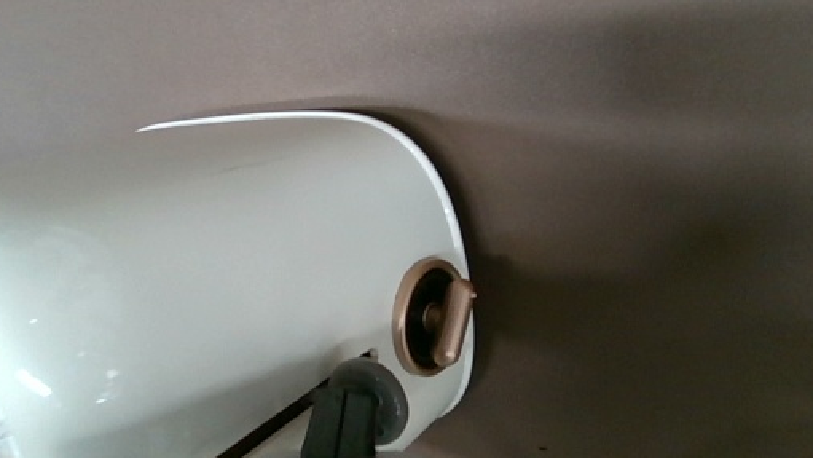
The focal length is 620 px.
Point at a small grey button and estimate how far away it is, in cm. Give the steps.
Position in the image: (391, 404)
Endpoints: (346, 361), (403, 430)
Size in the image = √((403 - 346)² + (430 - 361)²) = 89 px
True size ≈ 2.3 cm
Distance from the camera = focal length × true size / size in the image = 620 × 2.3 / 89 = 16.0 cm
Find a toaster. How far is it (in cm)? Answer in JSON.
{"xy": [195, 283], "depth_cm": 14.8}
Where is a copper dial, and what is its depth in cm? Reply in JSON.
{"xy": [435, 318], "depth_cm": 20.3}
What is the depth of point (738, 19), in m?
0.167
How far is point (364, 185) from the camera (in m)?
0.198
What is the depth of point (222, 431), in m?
0.144
